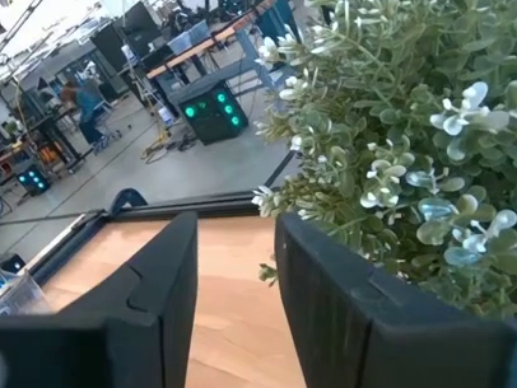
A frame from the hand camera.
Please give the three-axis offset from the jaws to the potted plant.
7 cm right; 2 cm up; 3 cm forward
